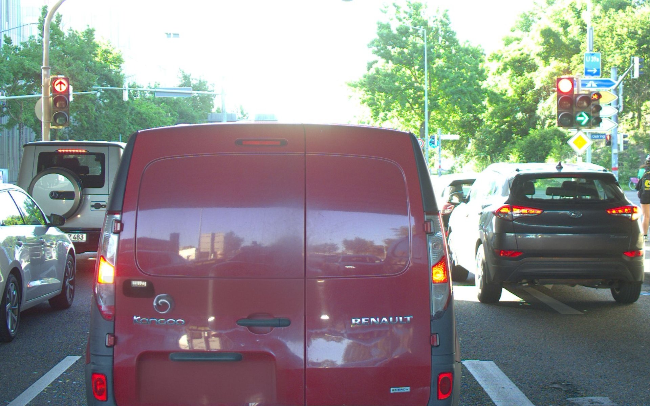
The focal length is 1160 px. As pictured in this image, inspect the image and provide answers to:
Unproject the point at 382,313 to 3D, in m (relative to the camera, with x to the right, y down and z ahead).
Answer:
(0.26, 0.50, 5.10)

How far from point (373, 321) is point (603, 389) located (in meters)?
3.81

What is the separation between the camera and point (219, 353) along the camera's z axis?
5.08 metres

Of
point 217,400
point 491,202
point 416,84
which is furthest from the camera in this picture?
point 416,84

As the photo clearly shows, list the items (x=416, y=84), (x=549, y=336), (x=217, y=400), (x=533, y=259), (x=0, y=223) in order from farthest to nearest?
(x=416, y=84) > (x=533, y=259) > (x=549, y=336) > (x=0, y=223) > (x=217, y=400)

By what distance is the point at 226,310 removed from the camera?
5.07 metres

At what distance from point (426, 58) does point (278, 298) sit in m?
66.6

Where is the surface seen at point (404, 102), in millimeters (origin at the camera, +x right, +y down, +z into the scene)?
(5142, -6054, 73113)

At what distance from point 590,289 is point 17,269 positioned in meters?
6.39

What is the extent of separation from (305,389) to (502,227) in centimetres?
803

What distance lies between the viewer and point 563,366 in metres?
9.36

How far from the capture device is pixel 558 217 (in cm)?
1260

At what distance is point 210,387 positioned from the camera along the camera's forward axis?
507cm

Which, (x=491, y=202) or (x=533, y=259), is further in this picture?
(x=491, y=202)

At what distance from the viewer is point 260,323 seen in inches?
201

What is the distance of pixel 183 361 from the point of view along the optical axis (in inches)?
201

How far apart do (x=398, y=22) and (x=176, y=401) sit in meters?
71.1

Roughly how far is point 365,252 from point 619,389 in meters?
3.97

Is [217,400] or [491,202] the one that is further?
[491,202]

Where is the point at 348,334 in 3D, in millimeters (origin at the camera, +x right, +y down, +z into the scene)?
(111, 592, 5091)

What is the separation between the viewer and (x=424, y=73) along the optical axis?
75.2 metres

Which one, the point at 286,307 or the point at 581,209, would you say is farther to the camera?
the point at 581,209

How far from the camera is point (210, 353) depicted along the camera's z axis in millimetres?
5083
